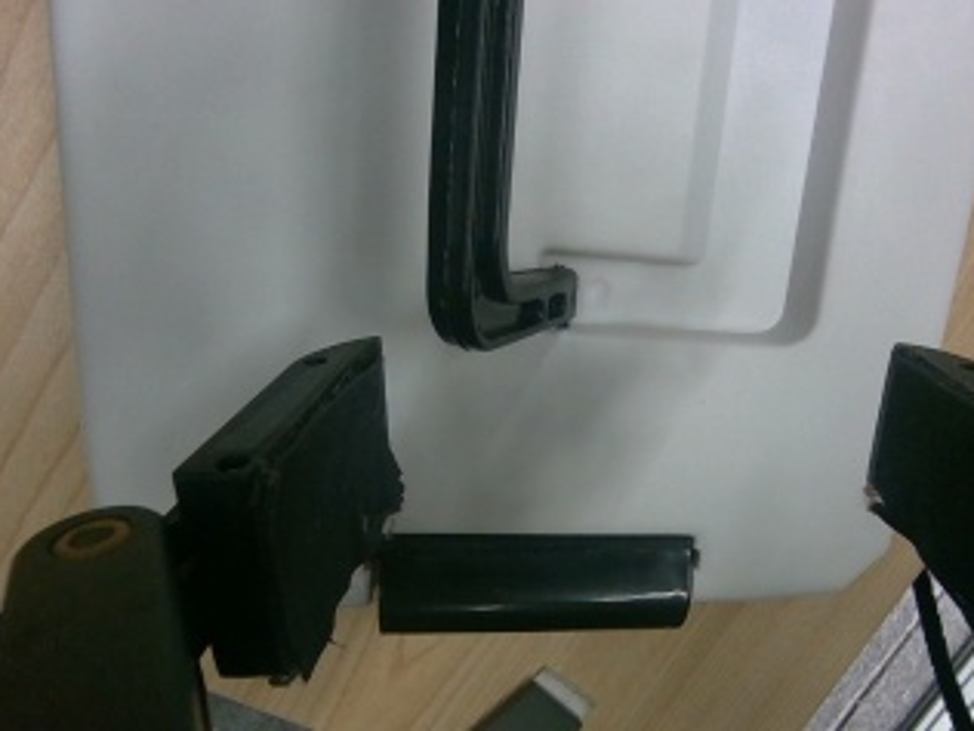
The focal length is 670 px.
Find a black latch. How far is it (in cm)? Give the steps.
Location: (534, 581)
Opposite edges: (377, 584), (691, 584)
Size in the image = 691 - 377 = 314 px
Actual size: about 6.8 cm
Distance from the camera = focal length * actual size / size in the image = 670 * 6.8 / 314 = 14.5 cm
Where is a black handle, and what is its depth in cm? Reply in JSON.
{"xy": [479, 177], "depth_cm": 8.7}
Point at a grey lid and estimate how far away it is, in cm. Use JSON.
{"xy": [300, 189], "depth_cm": 12.2}
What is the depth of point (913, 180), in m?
0.139
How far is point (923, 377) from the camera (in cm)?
9.0
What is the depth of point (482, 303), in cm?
9.8
